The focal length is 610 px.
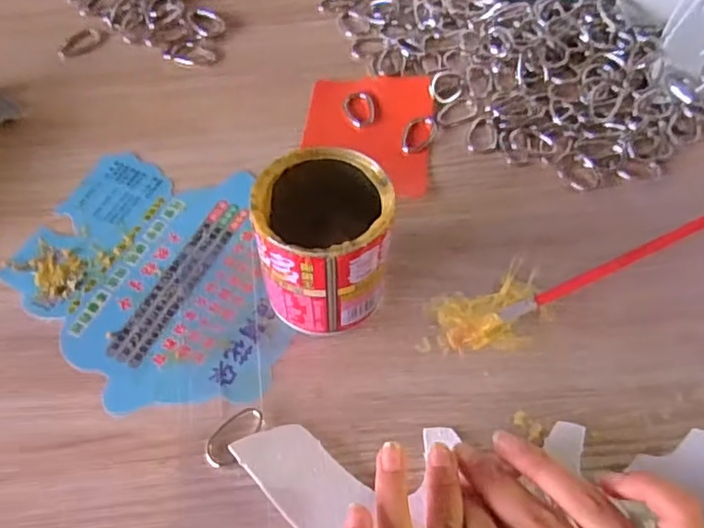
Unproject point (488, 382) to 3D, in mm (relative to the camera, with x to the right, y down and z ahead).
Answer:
(68, 61, 306)

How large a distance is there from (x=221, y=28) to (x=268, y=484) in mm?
337

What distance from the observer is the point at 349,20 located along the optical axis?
18.36 inches

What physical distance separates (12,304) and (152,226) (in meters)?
0.09

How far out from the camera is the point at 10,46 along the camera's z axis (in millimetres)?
454

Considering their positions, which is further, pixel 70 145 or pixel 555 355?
pixel 70 145

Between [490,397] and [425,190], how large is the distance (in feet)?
0.45

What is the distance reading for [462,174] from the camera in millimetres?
388

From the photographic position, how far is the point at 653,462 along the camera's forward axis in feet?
0.91

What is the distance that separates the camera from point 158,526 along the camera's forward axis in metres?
0.25

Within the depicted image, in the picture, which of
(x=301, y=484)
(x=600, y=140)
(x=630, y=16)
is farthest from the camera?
(x=630, y=16)

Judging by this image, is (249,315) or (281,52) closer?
(249,315)

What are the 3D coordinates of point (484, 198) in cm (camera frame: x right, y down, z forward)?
(7.8, -3.6, 37.9)

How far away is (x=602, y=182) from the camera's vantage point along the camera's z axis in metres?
0.38

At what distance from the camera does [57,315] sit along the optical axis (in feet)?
1.04

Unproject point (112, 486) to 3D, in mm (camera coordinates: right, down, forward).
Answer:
(-111, 103, 264)

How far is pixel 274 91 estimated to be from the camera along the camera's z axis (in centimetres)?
42.8

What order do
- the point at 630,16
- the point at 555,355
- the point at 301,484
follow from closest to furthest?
the point at 301,484
the point at 555,355
the point at 630,16

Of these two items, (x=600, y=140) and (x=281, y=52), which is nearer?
(x=600, y=140)

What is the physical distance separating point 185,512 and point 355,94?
0.924 ft

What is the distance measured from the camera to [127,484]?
265 millimetres

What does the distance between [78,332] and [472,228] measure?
0.747 feet

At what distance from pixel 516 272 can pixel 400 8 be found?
224mm
